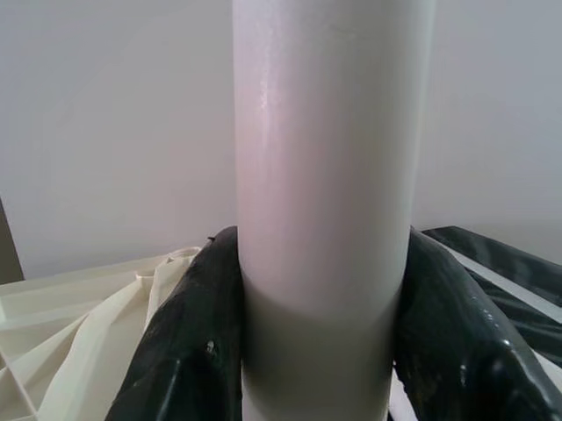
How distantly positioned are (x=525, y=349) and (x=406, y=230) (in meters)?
0.026

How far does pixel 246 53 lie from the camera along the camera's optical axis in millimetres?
62

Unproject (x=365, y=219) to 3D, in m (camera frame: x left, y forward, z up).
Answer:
(-0.014, 0.060, -0.002)

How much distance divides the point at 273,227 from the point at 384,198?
0.020 m

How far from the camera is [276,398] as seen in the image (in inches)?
2.87

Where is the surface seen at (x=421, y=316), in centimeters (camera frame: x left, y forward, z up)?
(-2.5, 6.3, -1.9)

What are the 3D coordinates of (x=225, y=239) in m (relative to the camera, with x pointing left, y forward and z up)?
(0.012, 0.077, -0.007)

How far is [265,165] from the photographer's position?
6.2 centimetres

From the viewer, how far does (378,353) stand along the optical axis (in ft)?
0.227

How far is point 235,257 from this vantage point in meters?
0.072

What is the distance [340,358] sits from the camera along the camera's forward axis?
0.067m

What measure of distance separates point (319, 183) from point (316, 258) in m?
0.013

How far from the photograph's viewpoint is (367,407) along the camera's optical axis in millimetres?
73

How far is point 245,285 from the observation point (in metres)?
0.070

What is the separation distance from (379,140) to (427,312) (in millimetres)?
31

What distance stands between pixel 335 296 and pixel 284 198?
19 millimetres

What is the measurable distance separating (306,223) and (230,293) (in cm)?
2.0

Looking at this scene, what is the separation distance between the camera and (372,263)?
62 mm
